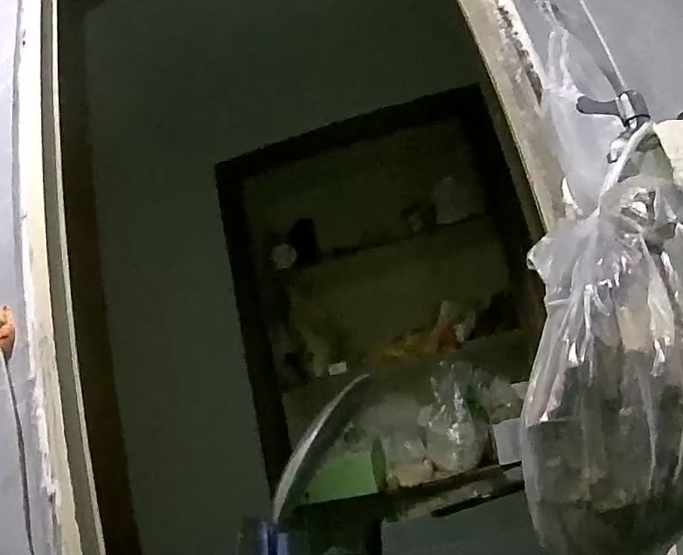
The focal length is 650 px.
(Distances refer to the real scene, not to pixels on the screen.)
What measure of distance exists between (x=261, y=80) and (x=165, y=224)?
0.612 metres

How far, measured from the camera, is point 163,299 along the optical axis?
2.086m

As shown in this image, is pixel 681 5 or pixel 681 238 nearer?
pixel 681 238

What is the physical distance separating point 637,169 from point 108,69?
2159 mm

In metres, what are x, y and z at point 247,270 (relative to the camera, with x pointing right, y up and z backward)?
(-0.308, 0.026, -2.120)

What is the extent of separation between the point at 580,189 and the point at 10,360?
782 millimetres

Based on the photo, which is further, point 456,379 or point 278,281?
point 278,281

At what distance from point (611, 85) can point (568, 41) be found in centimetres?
7.3

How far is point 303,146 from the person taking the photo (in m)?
2.193

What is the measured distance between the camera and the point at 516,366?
187.9 cm

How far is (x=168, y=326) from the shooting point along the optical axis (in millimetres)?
2053

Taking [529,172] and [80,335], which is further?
[80,335]

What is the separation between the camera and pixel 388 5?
2.149 metres

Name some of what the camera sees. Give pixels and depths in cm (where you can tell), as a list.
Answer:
- doorway (224, 258): 209.7 cm
- spoon (316, 447)

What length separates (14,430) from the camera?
0.817m

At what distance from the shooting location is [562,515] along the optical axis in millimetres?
386

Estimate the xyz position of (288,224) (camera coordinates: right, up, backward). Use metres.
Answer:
(-0.178, 0.180, -2.193)

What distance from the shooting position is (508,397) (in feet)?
6.002
